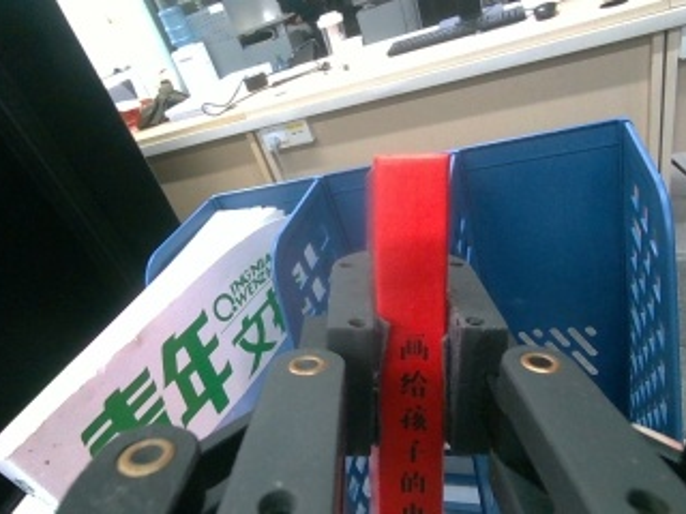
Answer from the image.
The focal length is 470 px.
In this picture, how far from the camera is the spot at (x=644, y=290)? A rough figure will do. It's roughly 21 cm from the lens.
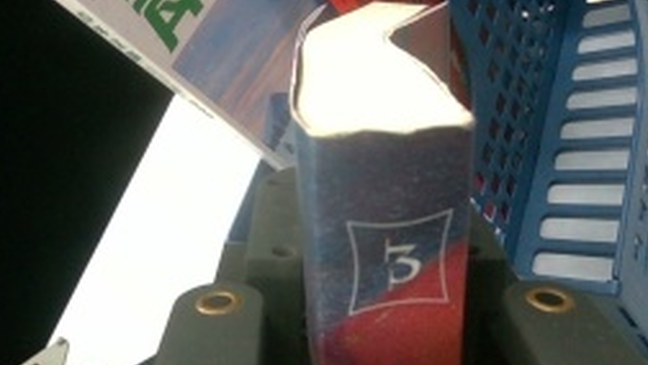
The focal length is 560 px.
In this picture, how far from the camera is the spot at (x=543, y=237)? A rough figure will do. It's roughly 35 cm from the lens.
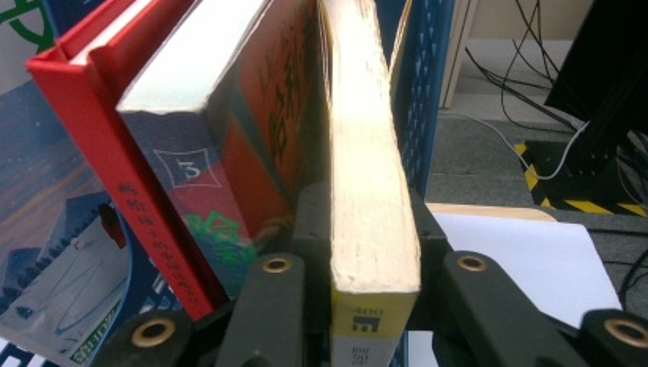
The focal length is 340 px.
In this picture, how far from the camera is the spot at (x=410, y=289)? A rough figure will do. It's roughly 6 cm from the lens.
